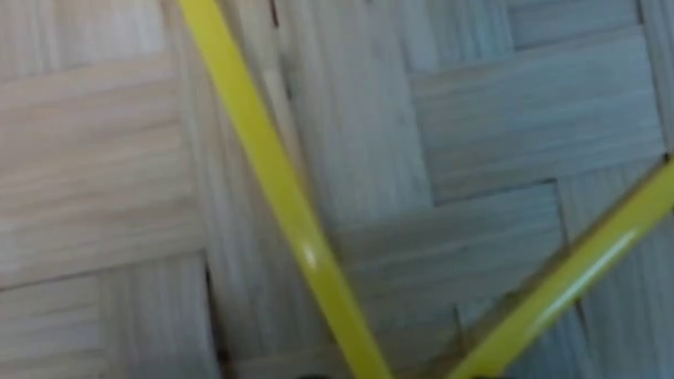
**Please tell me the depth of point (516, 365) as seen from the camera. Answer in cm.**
Point (516, 365) sits about 11.9 cm away.

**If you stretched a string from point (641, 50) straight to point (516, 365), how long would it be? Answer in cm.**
The distance is about 4.1 cm.

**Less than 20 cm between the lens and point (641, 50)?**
yes

